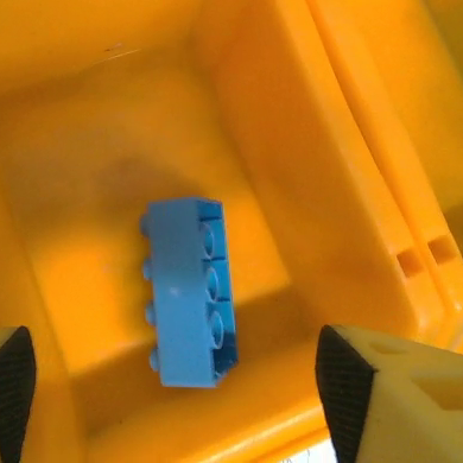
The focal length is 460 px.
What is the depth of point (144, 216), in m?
0.178
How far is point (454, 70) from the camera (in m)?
0.223
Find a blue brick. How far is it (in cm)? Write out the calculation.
Location: (189, 291)
Opposite edges: (180, 199), (197, 388)
Size in pixels = √((197 - 180)² + (388 - 199)²) = 190 px
Real size ≈ 6.4 cm
Depth = focal length · real size / size in pixels = 460 · 6.4 / 190 = 15.5 cm
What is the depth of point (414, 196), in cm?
12.7
